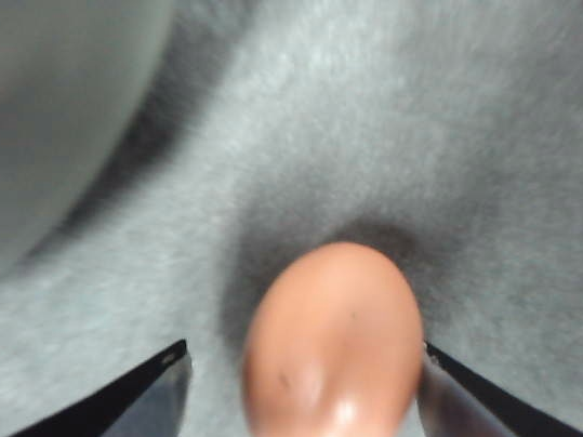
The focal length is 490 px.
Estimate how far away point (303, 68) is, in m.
0.14
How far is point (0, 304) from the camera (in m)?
0.16
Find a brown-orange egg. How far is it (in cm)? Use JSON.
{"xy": [333, 352], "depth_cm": 10.7}
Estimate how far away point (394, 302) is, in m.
0.11
